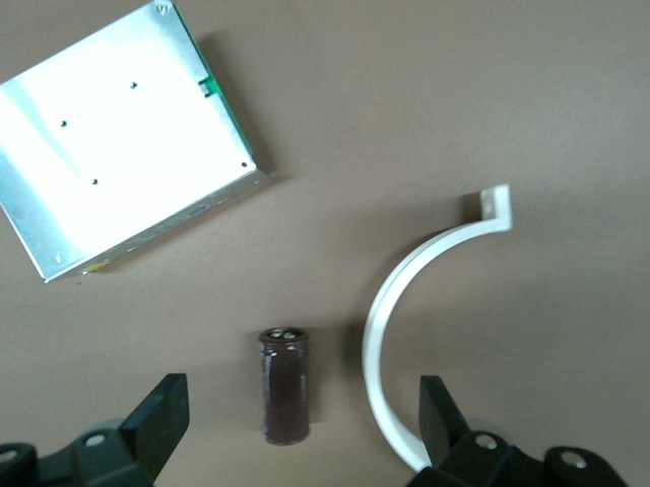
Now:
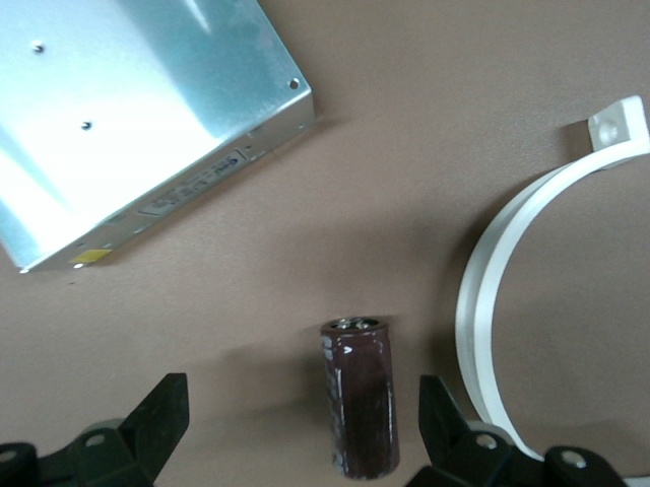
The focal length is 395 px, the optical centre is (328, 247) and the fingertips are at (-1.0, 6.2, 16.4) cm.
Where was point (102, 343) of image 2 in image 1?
[100, 330]
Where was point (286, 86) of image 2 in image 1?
[239, 165]
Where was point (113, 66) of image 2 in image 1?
[117, 140]
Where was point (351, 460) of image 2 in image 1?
[273, 431]
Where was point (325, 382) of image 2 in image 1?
[260, 372]
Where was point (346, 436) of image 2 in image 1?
[270, 414]
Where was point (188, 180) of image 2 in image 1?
[167, 222]
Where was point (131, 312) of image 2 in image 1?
[122, 309]
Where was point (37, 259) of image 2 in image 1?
[55, 273]
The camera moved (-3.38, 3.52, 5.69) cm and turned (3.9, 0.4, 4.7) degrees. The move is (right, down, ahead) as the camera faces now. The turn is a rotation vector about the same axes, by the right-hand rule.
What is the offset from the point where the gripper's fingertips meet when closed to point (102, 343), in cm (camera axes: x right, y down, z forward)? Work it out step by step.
In image 1: (100, 330)
Lens distortion: small
Corrected for the turn = (100, 330) rotated by (-3.9, -0.4, -4.7) degrees = (101, 378)
Disparity in y = 378 - 343 = 35 px
Pixels from centre = 378 - 247 = 131 px
Depth = (focal length * move down - pixels from centre * move ahead) / disparity = (395 * 3.52 - 131 * 5.69) / 35 = (1390.4 - 745.39) / 35 = 645.01 / 35 = 18.4 cm
Right of the camera: about -10.7 cm
Down from the camera: about 4.5 cm
From the fingertips = (right, down, depth) - fingertips = (-10.7, 4.5, 18.4) - (-1.0, 6.2, 16.4) = (-9.7, -1.7, 2.0) cm
Is that point where the fingertips would close? no
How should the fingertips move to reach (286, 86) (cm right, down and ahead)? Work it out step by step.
In image 1: (239, 165)
Lens distortion: small
Corrected for the turn = (239, 165) rotated by (-3.9, -0.4, -4.7) degrees = (232, 200)
Disparity in y = 200 - 86 = 114 px
Pixels from centre = 200 - 247 = -47 px
Depth = (focal length * move down - pixels from centre * move ahead) / disparity = (395 * 3.52 - (-47) * 5.69) / 114 = (1390.4 - (-267.43)) / 114 = 1657.83 / 114 = 14.5 cm
Right of the camera = (x - centre x) * depth / focal length = (286 - 328) * 14.5 / 395 = -1.5 cm
Down from the camera = (y - centre y) * depth / focal length = (86 - 247) * 14.5 / 395 = -5.9 cm
From the fingertips = (right, down, depth) - fingertips = (-1.5, -5.9, 14.5) - (-1.0, 6.2, 16.4) = (-0.5, -12.1, -1.9) cm
Is that point where the fingertips would close? no
